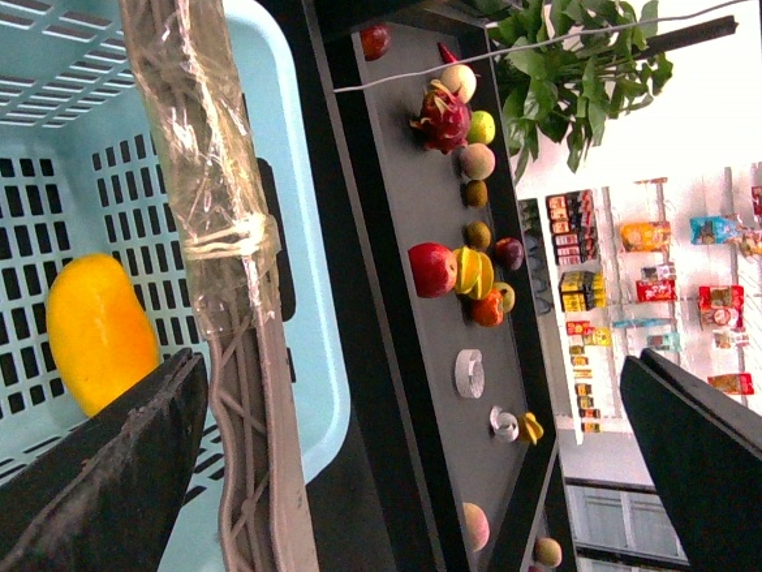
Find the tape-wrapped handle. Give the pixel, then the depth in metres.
<206, 206>, 0.10 meters
